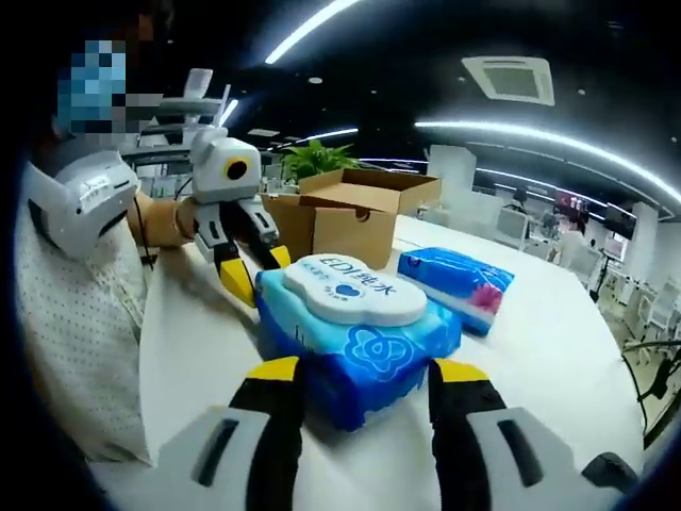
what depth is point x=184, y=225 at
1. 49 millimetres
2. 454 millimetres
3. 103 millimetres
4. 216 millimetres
4.
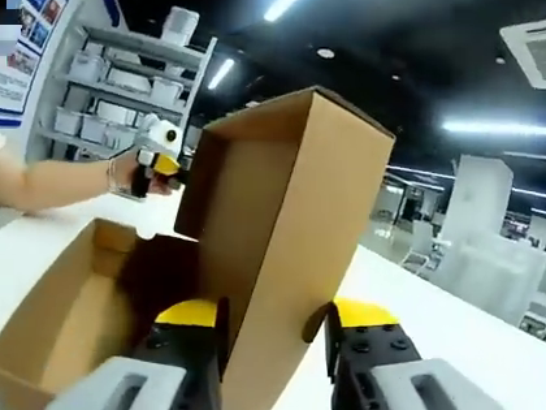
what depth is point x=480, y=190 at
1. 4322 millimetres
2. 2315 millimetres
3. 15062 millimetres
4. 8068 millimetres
1.
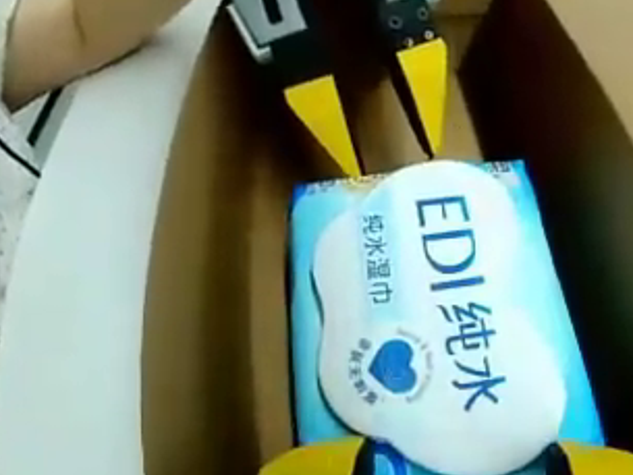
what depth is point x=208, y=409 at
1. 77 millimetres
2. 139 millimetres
2.
